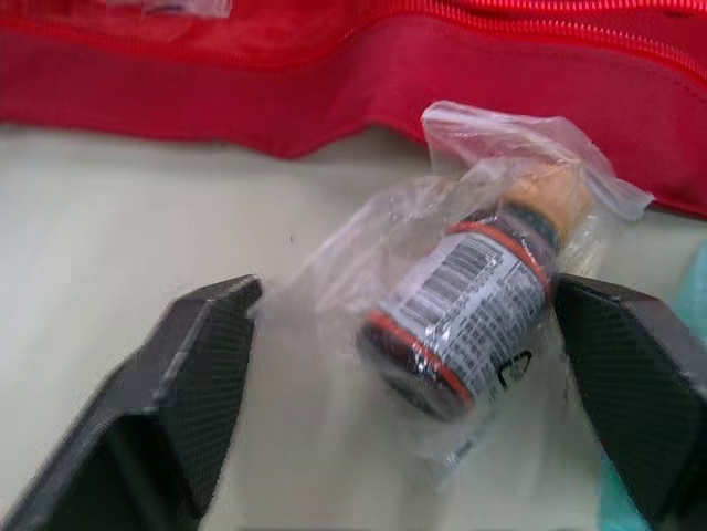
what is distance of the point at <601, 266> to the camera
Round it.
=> 11 cm.
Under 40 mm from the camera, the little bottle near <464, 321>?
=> Nope.
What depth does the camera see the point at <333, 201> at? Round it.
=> 12 cm.
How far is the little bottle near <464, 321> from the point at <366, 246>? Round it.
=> 3 cm.
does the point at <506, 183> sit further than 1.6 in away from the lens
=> Yep.
